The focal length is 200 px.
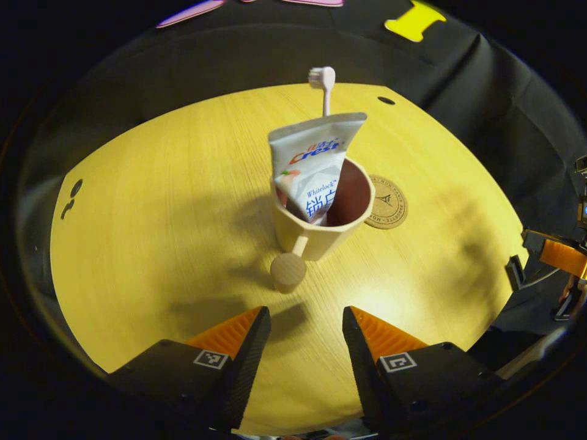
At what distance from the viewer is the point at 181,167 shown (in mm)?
252

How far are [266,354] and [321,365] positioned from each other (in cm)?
6.1

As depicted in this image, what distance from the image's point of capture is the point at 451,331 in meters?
0.166

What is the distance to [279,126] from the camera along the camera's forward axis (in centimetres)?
30.6

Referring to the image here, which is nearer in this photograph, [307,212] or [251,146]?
[307,212]

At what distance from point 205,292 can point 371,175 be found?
0.912ft

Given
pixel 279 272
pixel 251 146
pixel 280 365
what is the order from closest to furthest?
pixel 279 272, pixel 280 365, pixel 251 146

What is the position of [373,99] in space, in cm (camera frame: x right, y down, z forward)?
(20.5, -37.3, 40.0)

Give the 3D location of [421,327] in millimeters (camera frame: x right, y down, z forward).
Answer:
(160, 156, 174)

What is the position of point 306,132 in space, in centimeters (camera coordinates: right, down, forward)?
(0.5, -4.4, 8.0)

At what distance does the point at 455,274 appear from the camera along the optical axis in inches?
8.09

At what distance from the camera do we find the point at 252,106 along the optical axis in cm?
33.4

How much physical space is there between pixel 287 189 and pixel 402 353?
0.373ft

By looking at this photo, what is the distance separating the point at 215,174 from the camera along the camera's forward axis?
0.821ft

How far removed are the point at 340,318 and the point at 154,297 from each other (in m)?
0.217

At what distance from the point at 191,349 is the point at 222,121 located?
1.232 ft

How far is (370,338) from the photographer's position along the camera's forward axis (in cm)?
8.8

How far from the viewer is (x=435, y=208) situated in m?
0.253

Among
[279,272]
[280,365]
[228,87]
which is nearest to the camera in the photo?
[279,272]

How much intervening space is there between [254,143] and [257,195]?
0.109m

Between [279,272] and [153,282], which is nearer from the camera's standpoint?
[279,272]

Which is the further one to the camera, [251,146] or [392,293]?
[251,146]

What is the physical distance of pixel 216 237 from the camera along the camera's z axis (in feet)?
0.694
